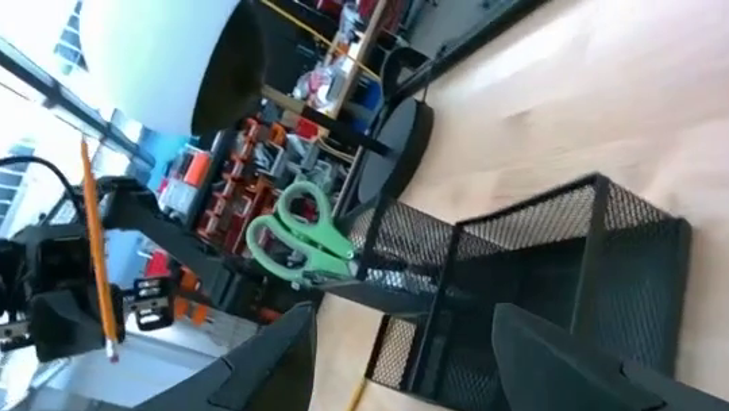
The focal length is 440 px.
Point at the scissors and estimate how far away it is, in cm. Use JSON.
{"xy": [316, 241], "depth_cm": 33.0}
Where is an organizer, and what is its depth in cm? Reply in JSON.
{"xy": [620, 271], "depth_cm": 16.6}
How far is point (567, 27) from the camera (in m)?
0.330
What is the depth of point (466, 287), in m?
0.261
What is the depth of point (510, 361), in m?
0.095
